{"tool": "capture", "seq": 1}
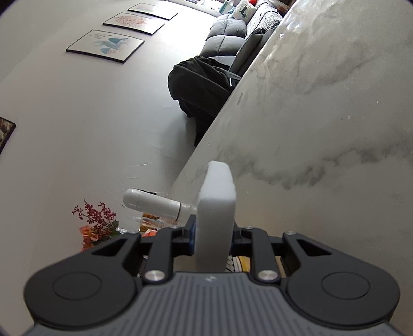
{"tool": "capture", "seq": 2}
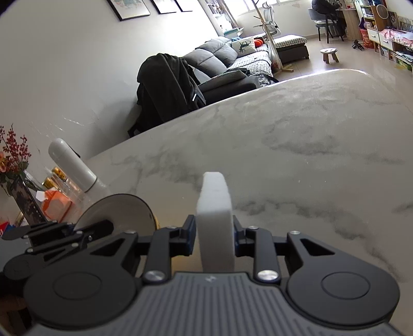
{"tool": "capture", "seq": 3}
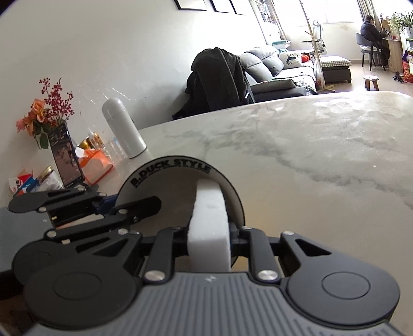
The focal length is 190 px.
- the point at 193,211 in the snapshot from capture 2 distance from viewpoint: 24.0 centimetres
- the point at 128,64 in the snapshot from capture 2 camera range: 123.1 centimetres
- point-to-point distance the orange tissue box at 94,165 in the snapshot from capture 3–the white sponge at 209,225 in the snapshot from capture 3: 53.4 centimetres
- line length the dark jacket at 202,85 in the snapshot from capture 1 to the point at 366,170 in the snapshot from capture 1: 99.8 centimetres
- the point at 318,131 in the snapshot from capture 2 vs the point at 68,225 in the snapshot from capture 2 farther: The point at 318,131 in the snapshot from capture 2
